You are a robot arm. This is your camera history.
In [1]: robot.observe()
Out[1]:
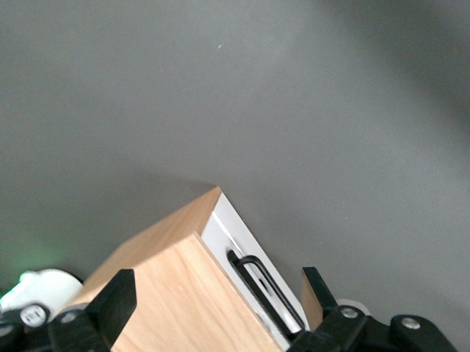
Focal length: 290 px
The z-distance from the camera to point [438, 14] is 0.449 m.
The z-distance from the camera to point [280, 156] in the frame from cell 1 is 0.534 m.
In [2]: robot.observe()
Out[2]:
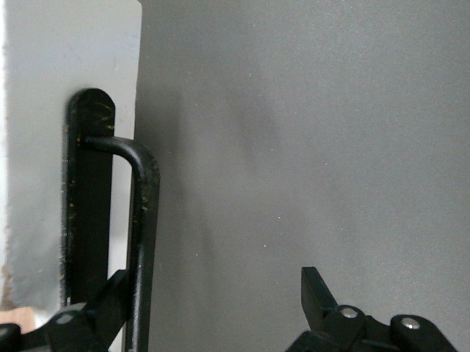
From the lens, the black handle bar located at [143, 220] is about 0.124 m away.
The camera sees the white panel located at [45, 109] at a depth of 0.119 m.
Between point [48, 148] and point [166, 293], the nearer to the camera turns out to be point [48, 148].
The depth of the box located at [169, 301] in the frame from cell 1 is 0.388 m.
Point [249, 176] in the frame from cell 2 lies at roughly 0.276 m from the camera.
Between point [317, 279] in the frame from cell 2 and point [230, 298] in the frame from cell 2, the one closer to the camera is point [317, 279] in the frame from cell 2.
